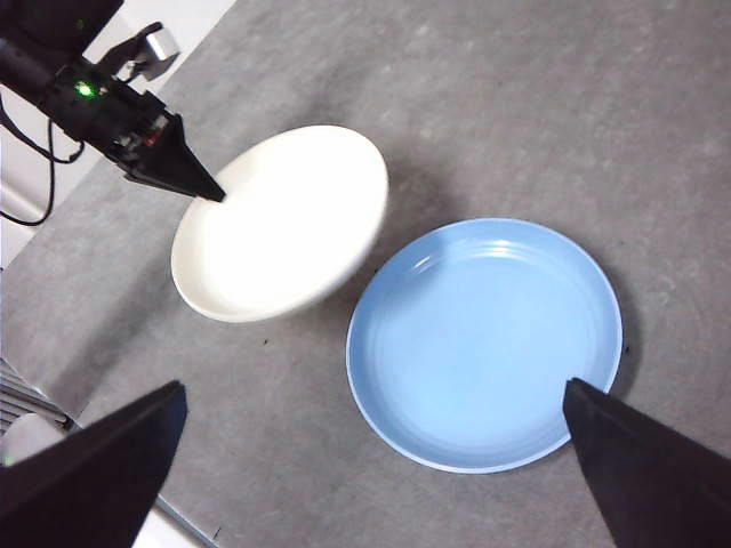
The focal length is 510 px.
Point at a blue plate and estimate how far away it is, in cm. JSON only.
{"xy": [473, 328], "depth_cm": 39.4}
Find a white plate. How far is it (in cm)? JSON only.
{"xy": [292, 228], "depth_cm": 44.0}
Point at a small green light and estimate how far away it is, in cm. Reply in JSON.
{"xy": [85, 88], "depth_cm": 37.7}
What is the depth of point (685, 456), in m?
0.084
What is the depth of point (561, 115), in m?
0.482
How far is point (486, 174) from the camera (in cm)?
48.0
